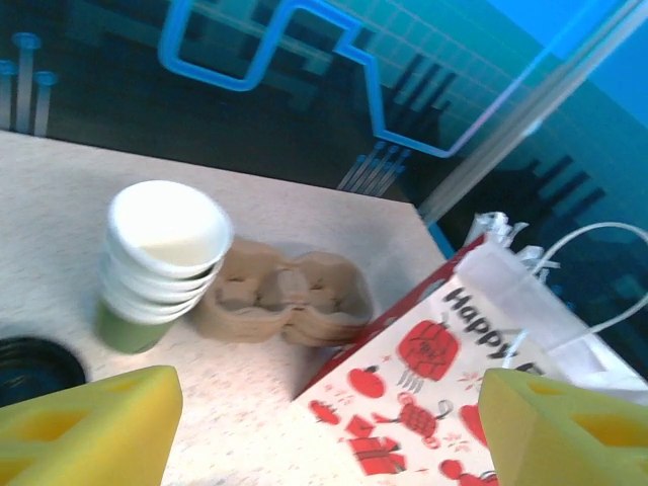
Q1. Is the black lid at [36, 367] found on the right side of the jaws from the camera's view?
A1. No.

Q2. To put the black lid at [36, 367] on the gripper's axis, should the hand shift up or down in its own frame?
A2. Down.

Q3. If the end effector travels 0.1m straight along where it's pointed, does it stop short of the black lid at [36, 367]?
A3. Yes.

